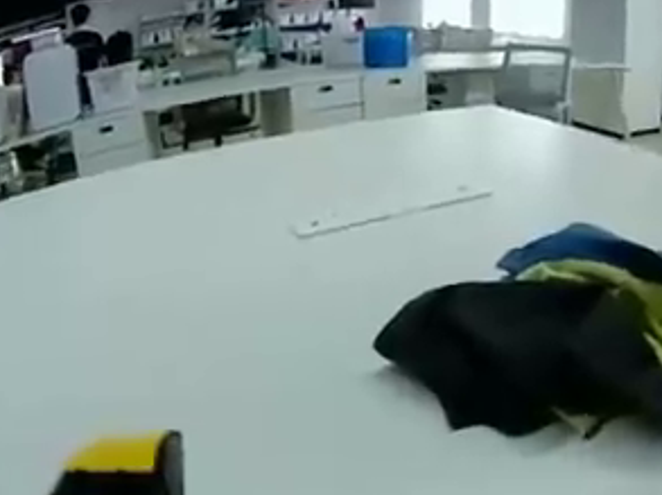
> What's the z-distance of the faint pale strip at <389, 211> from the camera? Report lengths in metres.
It's roughly 0.649 metres from the lens.
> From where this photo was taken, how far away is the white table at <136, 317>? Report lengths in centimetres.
I'd say 47.2 centimetres.
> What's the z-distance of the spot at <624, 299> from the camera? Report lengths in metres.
Its depth is about 0.317 metres.
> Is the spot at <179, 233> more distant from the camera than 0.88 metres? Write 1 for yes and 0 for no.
0
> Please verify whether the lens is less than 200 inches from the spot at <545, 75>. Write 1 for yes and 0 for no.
1
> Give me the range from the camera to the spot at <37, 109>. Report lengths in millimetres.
Roughly 2037 millimetres from the viewpoint.
